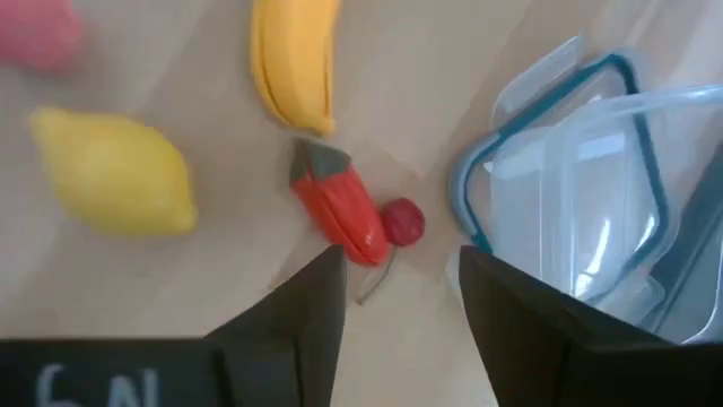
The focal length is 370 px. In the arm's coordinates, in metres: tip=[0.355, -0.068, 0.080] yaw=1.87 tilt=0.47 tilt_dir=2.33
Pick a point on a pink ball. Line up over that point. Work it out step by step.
Pink ball: at (41, 27)
Spot straight below the gripper: (321, 219)
Gap right in the picture ≈ -0.098 m
Gap up in the picture ≈ 0.074 m
Picture right, in the arm's axes = (cos(yaw), sin(yaw)) = (cos(1.87), sin(1.87)) = (-0.295, 0.956)
Picture up, in the arm's axes = (-sin(yaw), cos(yaw)) = (-0.956, -0.295)
Move = gap right × picture right + gap up × picture up = -0.098 × (-0.295, 0.956) + 0.074 × (-0.956, -0.295) = (-0.042, -0.116) m
New position = tip + move = (0.355, -0.068) + (-0.042, -0.116) = (0.313, -0.184) m
Length of the move = √((-0.042)² + (-0.116)²) = 0.123 m
Already lined up (within 0.02 m)? 0.123 ≥ 0.02, so no
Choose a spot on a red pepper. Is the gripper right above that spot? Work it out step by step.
Red pepper: at (328, 185)
Spot straight below the gripper: (321, 219)
Gap right in the picture ≈ 0.002 m
Gap up in the picture ≈ 0.016 m
Picture right, in the arm's axes = (cos(yaw), sin(yaw)) = (cos(1.87), sin(1.87)) = (-0.295, 0.956)
Picture up, in the arm's axes = (-sin(yaw), cos(yaw)) = (-0.956, -0.295)
Move = gap right × picture right + gap up × picture up = 0.002 × (-0.295, 0.956) + 0.016 × (-0.956, -0.295) = (-0.016, -0.003) m
New position = tip + move = (0.355, -0.068) + (-0.016, -0.003) = (0.339, -0.071) m
Length of the move = √((-0.016)² + (-0.003)²) = 0.016 m
Lined up (within 0.02 m)? 0.016 < 0.02, so yes
